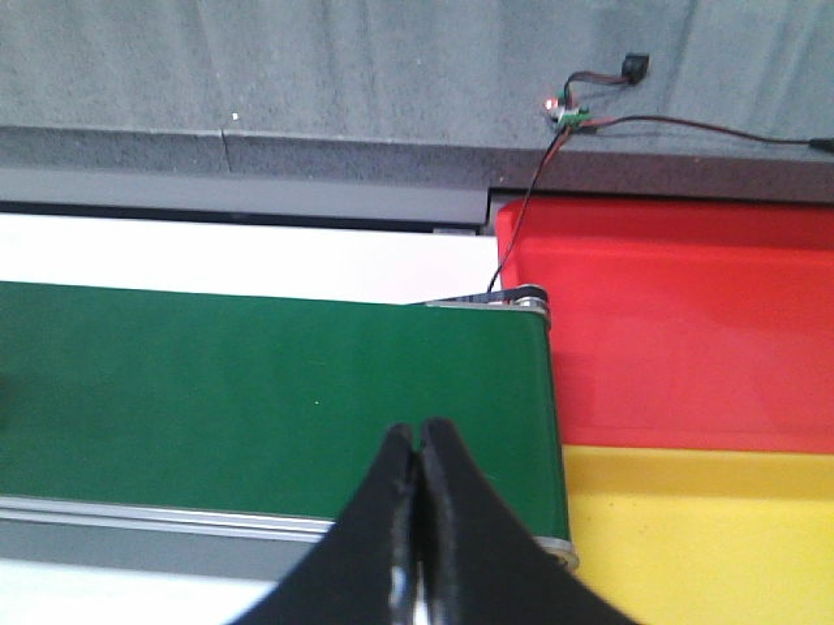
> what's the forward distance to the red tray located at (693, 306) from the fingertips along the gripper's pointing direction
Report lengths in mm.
Around 374 mm to go.
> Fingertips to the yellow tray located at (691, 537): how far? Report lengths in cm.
Close to 30.9 cm.
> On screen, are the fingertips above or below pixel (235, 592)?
The fingertips appear above pixel (235, 592) in the picture.
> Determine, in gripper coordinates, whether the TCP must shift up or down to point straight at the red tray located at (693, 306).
Move down.
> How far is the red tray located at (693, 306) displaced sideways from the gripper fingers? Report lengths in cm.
My estimate is 21.4 cm right.
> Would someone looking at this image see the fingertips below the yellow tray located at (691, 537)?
No.
